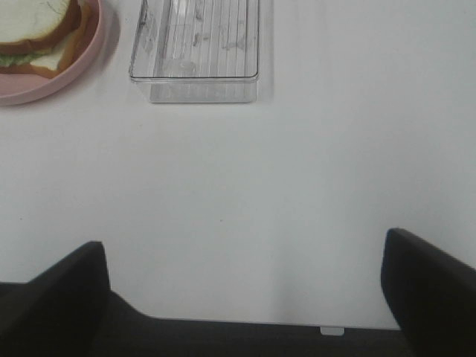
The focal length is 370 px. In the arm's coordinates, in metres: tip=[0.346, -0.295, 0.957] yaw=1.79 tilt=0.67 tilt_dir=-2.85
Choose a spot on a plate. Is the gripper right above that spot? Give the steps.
Plate: at (52, 85)
Spot straight below the gripper: (245, 275)
Gap right in the image ~ -0.210 m
Gap up in the image ~ 0.199 m
Image right, in the arm's axes = (cos(yaw), sin(yaw)) = (cos(1.79), sin(1.79)) = (-0.217, 0.976)
Image up, in the arm's axes = (-sin(yaw), cos(yaw)) = (-0.976, -0.217)
Move = gap right * image right + gap up * image up = -0.210 * (-0.217, 0.976) + 0.199 * (-0.976, -0.217) = (-0.149, -0.248) m
New position = tip + move = (0.346, -0.295) + (-0.149, -0.248) = (0.197, -0.543) m
Distance to move = sqrt((-0.149)**2 + (-0.248)**2) = 0.289 m
Lined up (within 0.02 m)? 0.289 >= 0.02, so no
